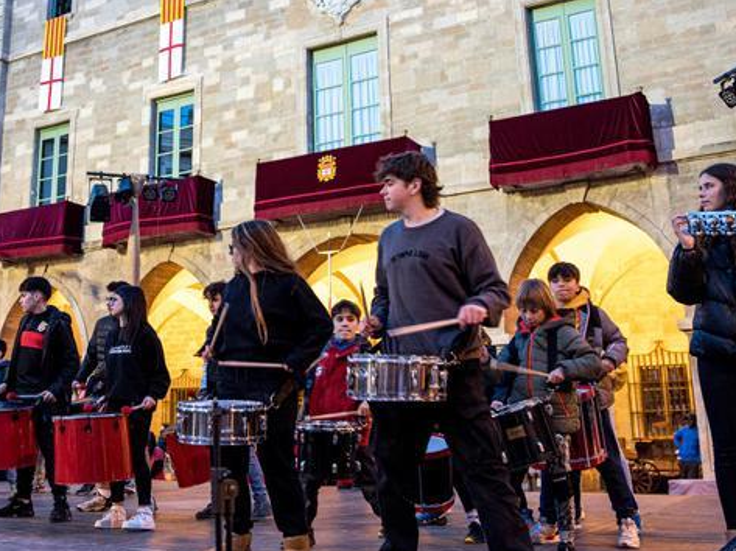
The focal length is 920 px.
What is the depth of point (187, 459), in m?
5.332
